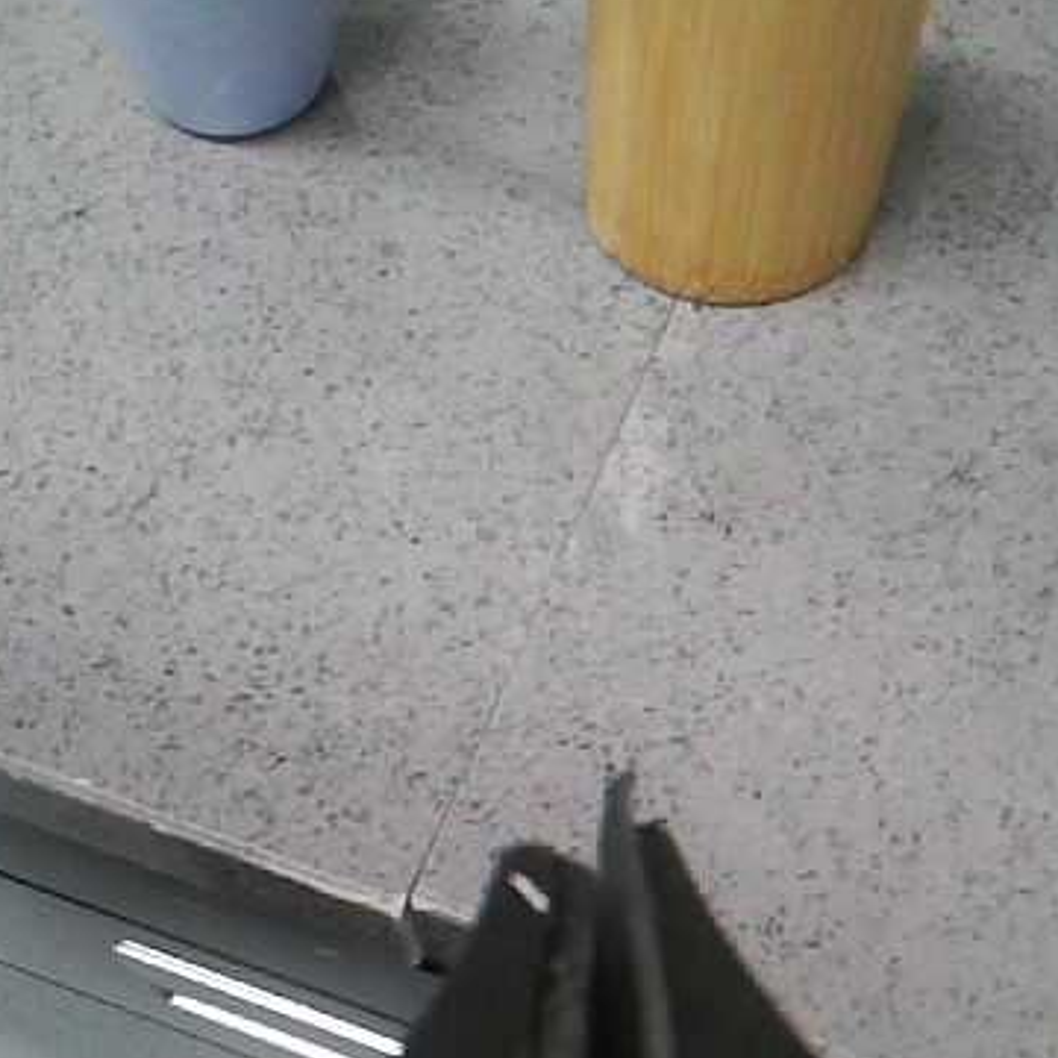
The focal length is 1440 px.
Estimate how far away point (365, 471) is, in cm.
35.7
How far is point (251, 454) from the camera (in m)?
0.36
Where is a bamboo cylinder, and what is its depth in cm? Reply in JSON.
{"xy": [753, 7], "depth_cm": 30.6}
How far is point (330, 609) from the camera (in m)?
0.34
